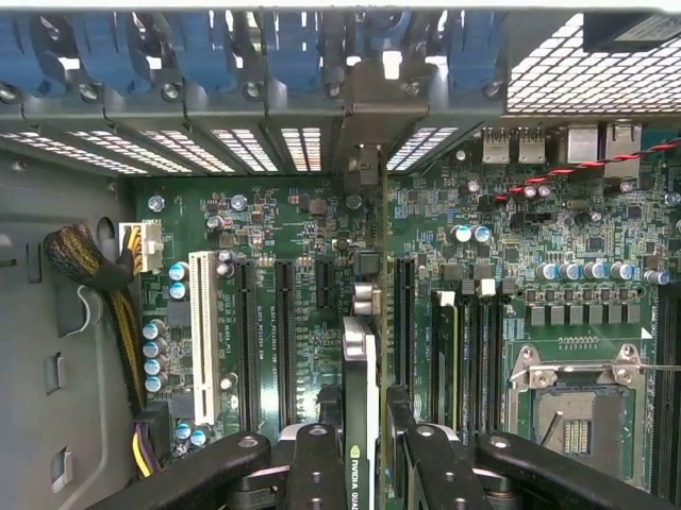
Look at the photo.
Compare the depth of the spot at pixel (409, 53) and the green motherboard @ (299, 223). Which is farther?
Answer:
The green motherboard @ (299, 223) is the farther one.
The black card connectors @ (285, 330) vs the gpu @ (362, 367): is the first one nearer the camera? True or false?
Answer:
false
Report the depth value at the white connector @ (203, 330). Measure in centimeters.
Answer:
Estimated at 21 centimeters.
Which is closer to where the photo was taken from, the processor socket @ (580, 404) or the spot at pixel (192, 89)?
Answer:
Should be the spot at pixel (192, 89).
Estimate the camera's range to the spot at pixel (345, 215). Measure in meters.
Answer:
I'd estimate 0.22 meters.
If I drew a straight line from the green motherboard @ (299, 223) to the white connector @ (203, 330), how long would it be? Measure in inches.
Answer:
Close to 3 inches.
